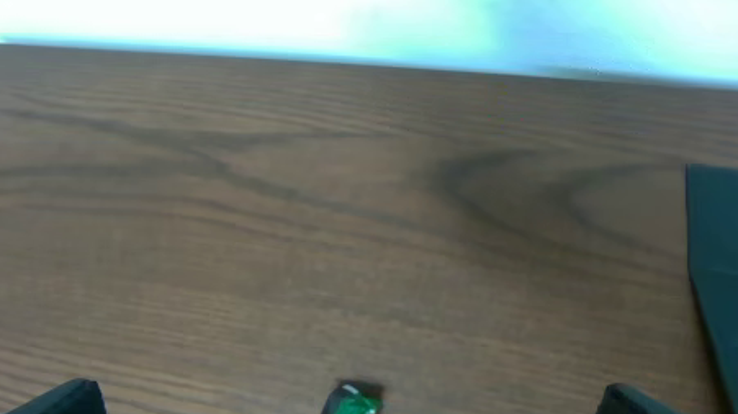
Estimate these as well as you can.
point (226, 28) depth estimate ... 19 inches
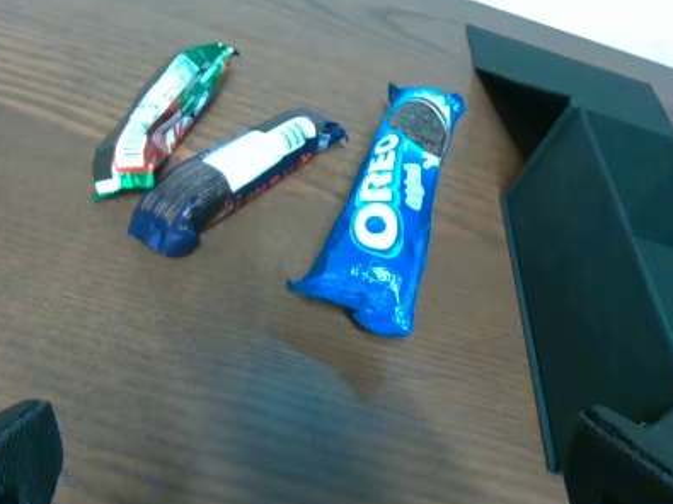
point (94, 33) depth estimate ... 14 inches
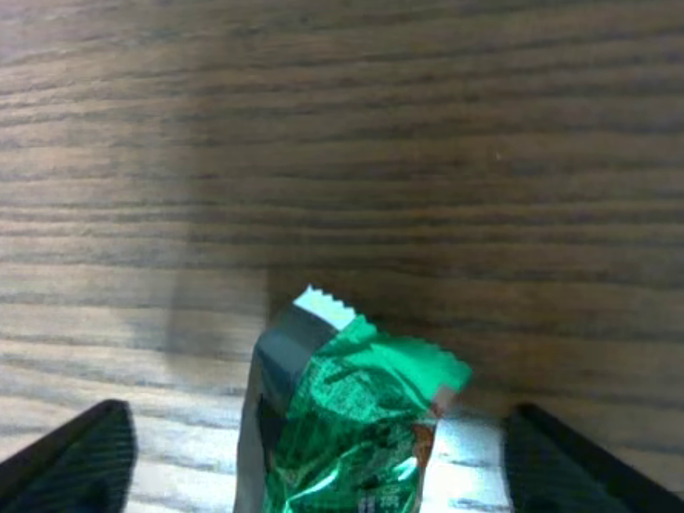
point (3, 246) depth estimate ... 4 inches
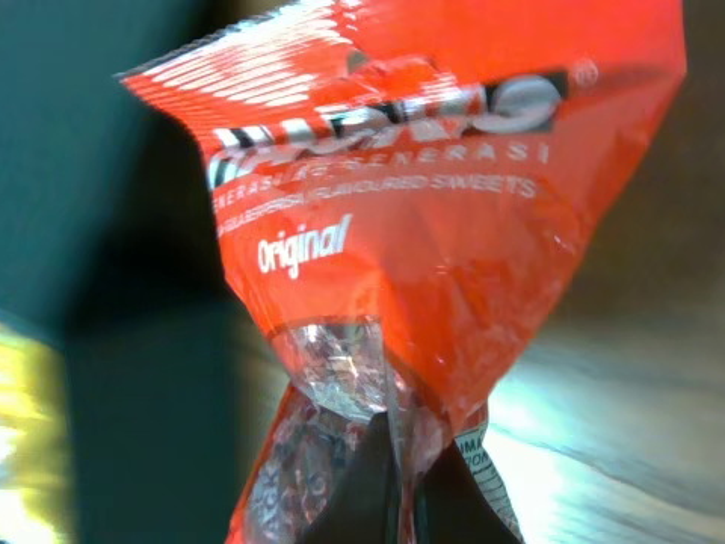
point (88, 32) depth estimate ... 8 inches
